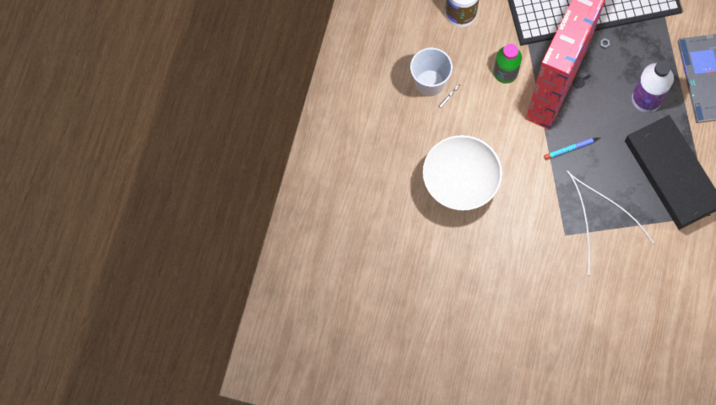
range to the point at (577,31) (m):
2.5
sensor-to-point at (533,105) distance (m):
2.7
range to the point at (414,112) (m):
2.7
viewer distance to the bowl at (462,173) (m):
2.7
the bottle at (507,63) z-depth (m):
2.7
